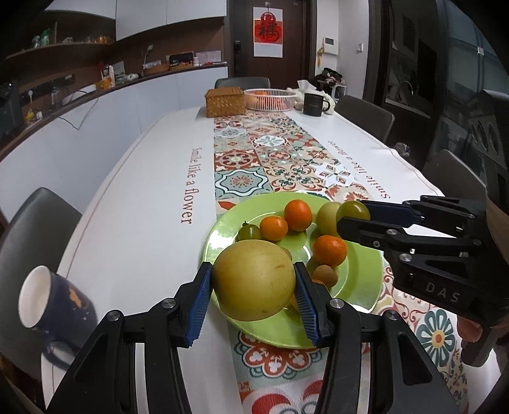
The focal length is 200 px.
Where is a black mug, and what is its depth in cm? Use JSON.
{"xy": [313, 103], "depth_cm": 69.5}
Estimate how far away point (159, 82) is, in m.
1.301
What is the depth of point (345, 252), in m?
0.202
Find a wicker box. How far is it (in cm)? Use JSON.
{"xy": [225, 101], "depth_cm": 66.4}
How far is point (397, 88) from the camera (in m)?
1.671
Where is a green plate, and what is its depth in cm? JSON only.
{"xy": [219, 235], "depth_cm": 23.8}
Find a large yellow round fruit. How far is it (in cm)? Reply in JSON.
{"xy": [253, 279], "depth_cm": 9.3}
